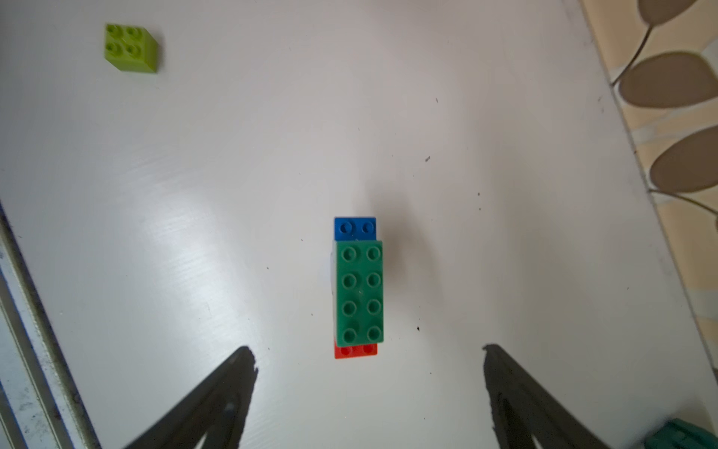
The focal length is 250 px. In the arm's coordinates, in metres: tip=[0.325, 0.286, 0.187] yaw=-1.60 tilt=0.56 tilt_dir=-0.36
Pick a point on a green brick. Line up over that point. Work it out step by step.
Green brick: pixel (359, 292)
Spot straight below the gripper: (344, 320)
Offset right in the image ≈ 0.009 m
Offset up in the image ≈ 0.014 m
Image right, in the arm's axes = (cos(yaw), sin(yaw)) = (cos(-1.60), sin(-1.60)) = (-0.029, -1.000)
Image up, in the arm's axes = (-sin(yaw), cos(yaw)) = (1.000, -0.029)
Move = offset right × image right + offset up × image up = 0.009 × (-0.029, -1.000) + 0.014 × (1.000, -0.029) = (0.014, -0.009) m
New position = tip + move = (0.325, 0.286) + (0.014, -0.009) = (0.339, 0.277) m
Length of the move = √(0.014² + (-0.009)²) = 0.017 m
Already lined up (within 0.02 m)? 0.017 < 0.02, so yes
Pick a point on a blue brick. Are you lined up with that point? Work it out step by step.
Blue brick: pixel (354, 227)
Spot straight below the gripper: (344, 320)
Offset right in the image ≈ 0.008 m
Offset up in the image ≈ 0.051 m
Image right, in the arm's axes = (cos(yaw), sin(yaw)) = (cos(-1.60), sin(-1.60)) = (-0.029, -1.000)
Image up, in the arm's axes = (-sin(yaw), cos(yaw)) = (1.000, -0.029)
Move = offset right × image right + offset up × image up = 0.008 × (-0.029, -1.000) + 0.051 × (1.000, -0.029) = (0.051, -0.009) m
New position = tip + move = (0.325, 0.286) + (0.051, -0.009) = (0.376, 0.277) m
Length of the move = √(0.051² + (-0.009)²) = 0.052 m
Lined up (within 0.02 m)? 0.052 ≥ 0.02, so no
